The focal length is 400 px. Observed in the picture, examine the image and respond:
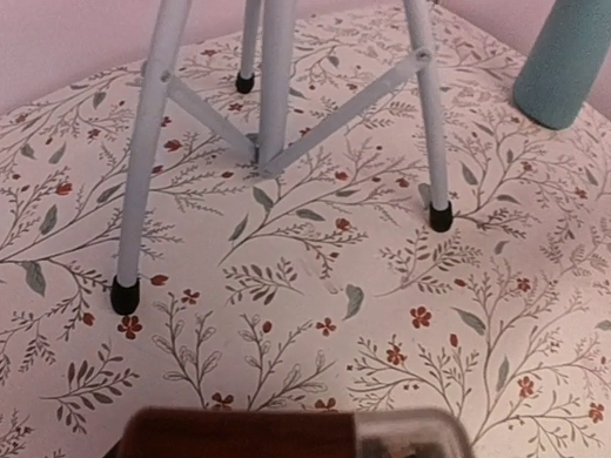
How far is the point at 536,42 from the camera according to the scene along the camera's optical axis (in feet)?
1.351

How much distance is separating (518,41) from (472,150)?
41.6 cm

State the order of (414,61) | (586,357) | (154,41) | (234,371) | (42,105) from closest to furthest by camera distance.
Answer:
(154,41) → (414,61) → (234,371) → (586,357) → (42,105)

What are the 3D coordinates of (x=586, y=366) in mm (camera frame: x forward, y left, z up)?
(255, -227, -108)

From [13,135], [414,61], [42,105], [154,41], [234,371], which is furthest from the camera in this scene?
[42,105]

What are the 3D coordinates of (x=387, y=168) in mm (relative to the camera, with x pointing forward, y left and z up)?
(359, -75, 55)

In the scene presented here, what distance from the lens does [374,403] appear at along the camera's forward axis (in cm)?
22.9

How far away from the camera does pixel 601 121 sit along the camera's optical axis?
506 mm

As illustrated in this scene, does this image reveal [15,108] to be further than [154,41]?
Yes

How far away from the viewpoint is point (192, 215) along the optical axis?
30.1 centimetres

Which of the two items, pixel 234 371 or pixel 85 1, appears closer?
pixel 234 371

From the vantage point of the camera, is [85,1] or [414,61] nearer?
[414,61]

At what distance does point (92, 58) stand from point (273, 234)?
327mm

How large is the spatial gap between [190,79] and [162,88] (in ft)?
0.910

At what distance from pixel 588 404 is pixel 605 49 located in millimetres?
392

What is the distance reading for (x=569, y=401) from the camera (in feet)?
0.778

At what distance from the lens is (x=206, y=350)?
23.8cm

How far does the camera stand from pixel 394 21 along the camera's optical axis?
58.6 centimetres

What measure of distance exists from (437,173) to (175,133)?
0.237 metres

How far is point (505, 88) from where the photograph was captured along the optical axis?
19.67 inches

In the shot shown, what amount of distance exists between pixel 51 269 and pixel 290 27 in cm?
23.6

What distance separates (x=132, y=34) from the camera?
1.364ft

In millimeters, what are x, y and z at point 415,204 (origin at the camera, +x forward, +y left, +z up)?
(335, -94, 21)
